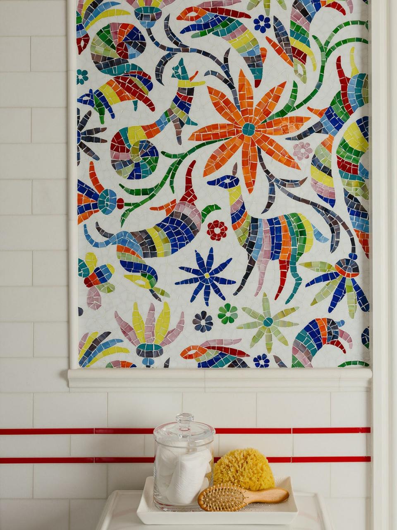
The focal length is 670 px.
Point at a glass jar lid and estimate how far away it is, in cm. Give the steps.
Position in the image: (184, 432)
Edge pixels: (153, 432), (214, 432)
Size in the image = 214 - 153 = 61 px
Actual size ≈ 12.4 cm
Distance = focal length · actual size / size in the image = 670 · 12.4 / 61 = 136.2 cm
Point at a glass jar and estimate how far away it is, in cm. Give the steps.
Position in the image: (182, 463)
Edge pixels: (175, 510), (190, 414)
Size in the image = √((190 - 175)² + (510 - 414)²) = 97 px
Actual size ≈ 19.2 cm
Distance = focal length · actual size / size in the image = 670 · 19.2 / 97 = 132.6 cm
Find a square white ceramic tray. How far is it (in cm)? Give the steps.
Position in the image: (219, 518)
Edge pixels: (136, 513), (297, 510)
Size in the image = √((297 - 136)² + (513 - 510)²) = 161 px
Actual size ≈ 30.9 cm
Distance = focal length · actual size / size in the image = 670 · 30.9 / 161 = 128.6 cm
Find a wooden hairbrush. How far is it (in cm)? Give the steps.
Position in the image: (237, 497)
Edge pixels: (197, 499), (288, 494)
Size in the image = √((288 - 197)² + (499 - 494)²) = 91 px
Actual size ≈ 17.8 cm
Distance = focal length · actual size / size in the image = 670 · 17.8 / 91 = 131.1 cm
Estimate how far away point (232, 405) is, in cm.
147.4
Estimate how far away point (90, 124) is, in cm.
147.1
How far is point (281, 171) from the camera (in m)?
1.47
